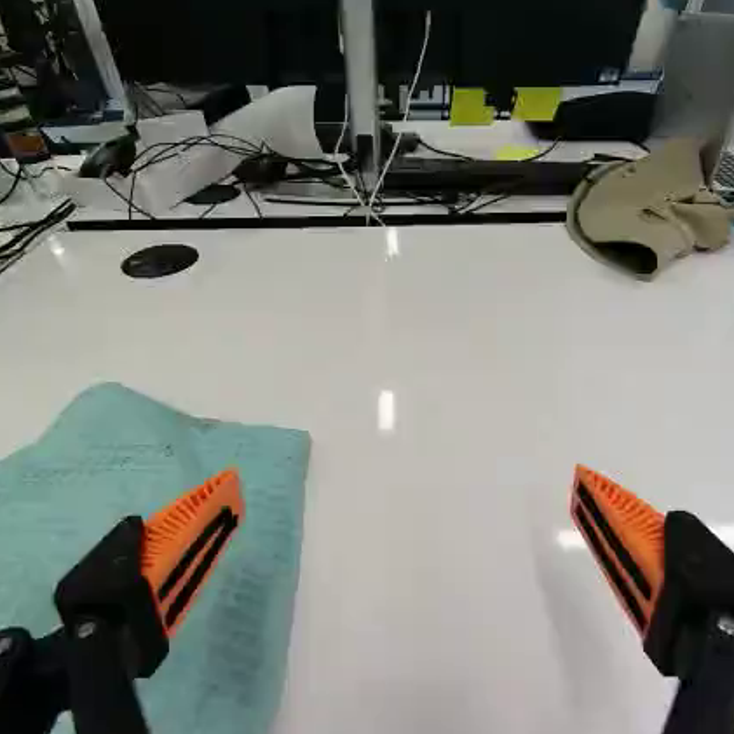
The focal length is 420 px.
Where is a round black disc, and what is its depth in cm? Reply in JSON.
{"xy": [159, 260], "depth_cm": 52.4}
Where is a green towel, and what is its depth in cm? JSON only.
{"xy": [119, 455], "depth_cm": 24.6}
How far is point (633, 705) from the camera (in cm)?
19.3
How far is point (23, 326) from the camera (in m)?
0.417
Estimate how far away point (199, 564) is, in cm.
14.6
